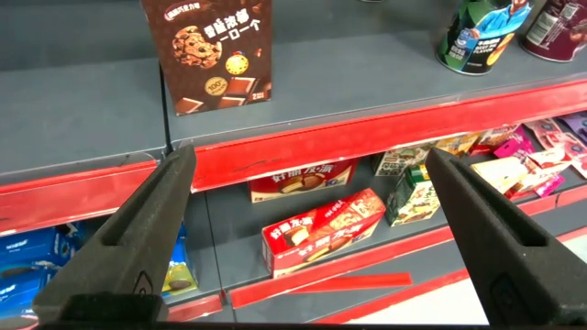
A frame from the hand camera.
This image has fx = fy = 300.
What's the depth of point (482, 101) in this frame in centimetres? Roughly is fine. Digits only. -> 34
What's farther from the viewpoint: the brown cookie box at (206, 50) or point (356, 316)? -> point (356, 316)
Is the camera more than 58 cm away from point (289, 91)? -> No.
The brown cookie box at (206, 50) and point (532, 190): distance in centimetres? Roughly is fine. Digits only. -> 93
